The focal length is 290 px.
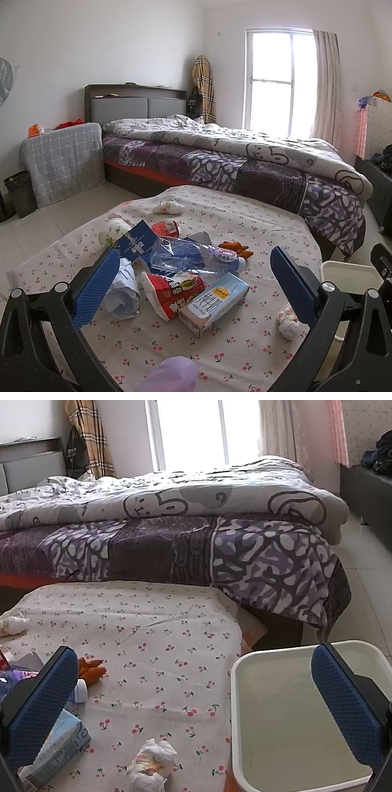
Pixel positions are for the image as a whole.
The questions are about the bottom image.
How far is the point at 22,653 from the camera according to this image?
441 mm

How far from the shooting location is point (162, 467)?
8.747ft

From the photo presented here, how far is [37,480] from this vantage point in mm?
1971

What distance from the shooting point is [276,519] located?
658 mm

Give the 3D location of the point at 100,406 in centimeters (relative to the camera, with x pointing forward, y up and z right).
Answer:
(241.1, 196.5, -102.1)

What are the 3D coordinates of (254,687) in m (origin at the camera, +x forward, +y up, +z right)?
(0.409, -0.138, 0.086)

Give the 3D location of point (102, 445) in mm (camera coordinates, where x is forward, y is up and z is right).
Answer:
(2559, 1534, -977)

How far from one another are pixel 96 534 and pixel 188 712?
23.79 inches

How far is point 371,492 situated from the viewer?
1.309 meters

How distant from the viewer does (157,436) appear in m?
2.504

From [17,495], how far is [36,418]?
0.943 m

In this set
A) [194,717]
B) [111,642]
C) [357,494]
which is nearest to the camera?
[194,717]

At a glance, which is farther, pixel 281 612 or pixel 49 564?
pixel 49 564

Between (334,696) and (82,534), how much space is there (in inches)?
32.36

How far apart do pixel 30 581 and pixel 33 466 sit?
64.86 inches

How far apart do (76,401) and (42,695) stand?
2.954 m

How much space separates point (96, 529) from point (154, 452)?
2168 millimetres

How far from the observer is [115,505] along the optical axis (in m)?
0.833

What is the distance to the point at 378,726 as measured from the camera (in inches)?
2.41

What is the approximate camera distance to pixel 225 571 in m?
0.615

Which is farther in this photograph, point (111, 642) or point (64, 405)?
point (64, 405)

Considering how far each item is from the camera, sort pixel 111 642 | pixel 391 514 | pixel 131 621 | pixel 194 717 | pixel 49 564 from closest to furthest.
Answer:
pixel 194 717 → pixel 111 642 → pixel 131 621 → pixel 49 564 → pixel 391 514

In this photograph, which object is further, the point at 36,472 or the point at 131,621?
the point at 36,472
